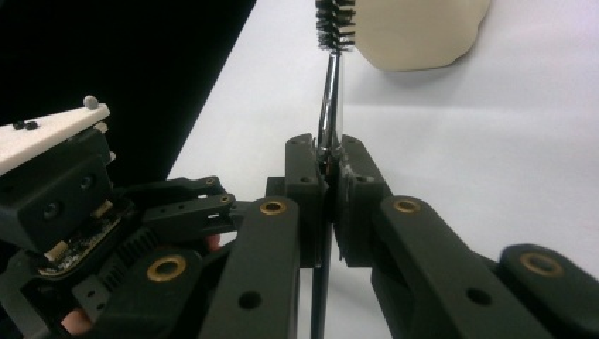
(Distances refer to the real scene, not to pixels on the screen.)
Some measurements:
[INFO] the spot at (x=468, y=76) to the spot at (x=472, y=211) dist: 9.3 cm
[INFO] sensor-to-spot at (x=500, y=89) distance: 18.5 cm
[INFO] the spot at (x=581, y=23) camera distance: 16.9 cm
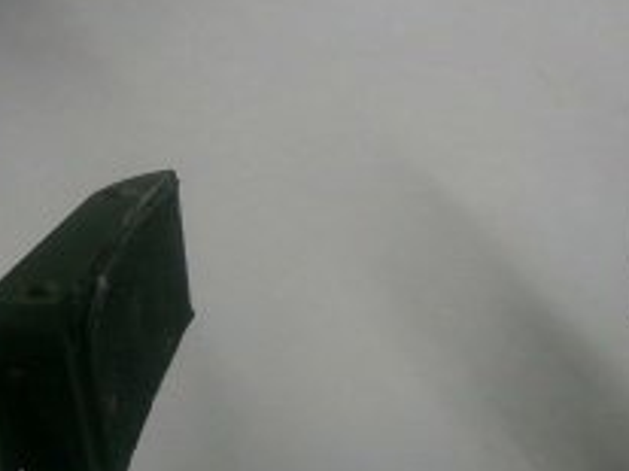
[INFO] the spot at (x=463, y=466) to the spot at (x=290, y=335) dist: 4.9 cm
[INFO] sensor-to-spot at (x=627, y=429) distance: 12.2 cm
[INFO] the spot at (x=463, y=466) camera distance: 12.9 cm
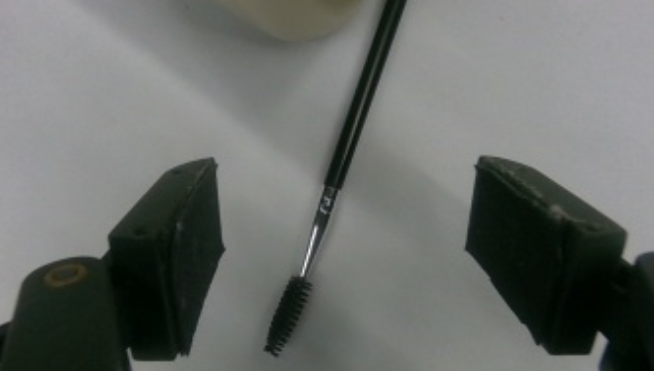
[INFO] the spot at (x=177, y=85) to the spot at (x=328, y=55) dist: 4.9 cm
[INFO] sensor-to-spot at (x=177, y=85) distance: 13.7 cm
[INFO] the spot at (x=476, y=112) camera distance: 13.3 cm
